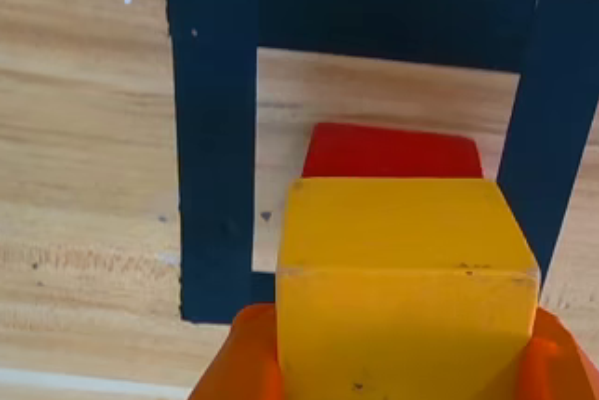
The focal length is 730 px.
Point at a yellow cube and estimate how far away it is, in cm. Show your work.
Location: (406, 276)
Edges: (278, 322), (531, 322)
Size in pixels = 531 - 278 = 253 px
True size ≈ 4.3 cm
Distance from the camera = focal length · true size / size in pixels = 730 · 4.3 / 253 = 12.4 cm
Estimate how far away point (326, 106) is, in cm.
17.8
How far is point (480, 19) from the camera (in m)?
0.165
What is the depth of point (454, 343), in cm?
12.5
